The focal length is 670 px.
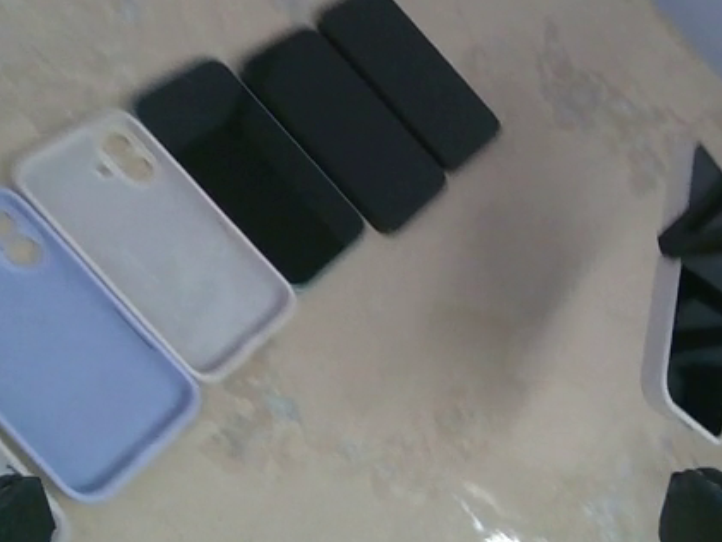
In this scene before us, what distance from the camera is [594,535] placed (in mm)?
407

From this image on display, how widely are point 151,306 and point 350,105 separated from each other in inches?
7.49

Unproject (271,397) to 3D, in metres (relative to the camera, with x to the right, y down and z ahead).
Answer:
(-0.047, 0.067, 0.354)

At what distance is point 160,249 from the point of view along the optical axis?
35.5 centimetres

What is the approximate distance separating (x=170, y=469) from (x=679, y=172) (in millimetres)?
302

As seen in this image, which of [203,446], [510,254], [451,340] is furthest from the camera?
[510,254]

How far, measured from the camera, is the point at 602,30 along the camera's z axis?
617 millimetres

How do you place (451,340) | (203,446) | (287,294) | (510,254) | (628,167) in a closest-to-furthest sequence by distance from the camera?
(203,446), (287,294), (451,340), (510,254), (628,167)

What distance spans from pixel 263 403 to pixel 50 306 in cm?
11.6

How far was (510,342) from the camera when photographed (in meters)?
0.435

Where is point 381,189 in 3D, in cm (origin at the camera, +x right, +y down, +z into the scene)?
(1.3, -5.2, 42.7)

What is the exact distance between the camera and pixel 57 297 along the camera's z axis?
0.322m

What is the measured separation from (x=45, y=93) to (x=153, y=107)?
0.058 meters

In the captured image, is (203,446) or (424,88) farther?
(424,88)

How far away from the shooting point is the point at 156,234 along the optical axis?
1.171ft

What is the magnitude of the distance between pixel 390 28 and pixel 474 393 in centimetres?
26.5

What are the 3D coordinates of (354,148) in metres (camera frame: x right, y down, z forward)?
(-0.005, -0.078, 0.430)

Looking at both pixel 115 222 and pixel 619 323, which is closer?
pixel 115 222

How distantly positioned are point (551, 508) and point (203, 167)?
28.7 cm

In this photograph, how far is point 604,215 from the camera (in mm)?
520

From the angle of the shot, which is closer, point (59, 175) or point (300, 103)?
point (59, 175)

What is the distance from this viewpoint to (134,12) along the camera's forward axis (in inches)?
16.09

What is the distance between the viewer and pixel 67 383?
310mm
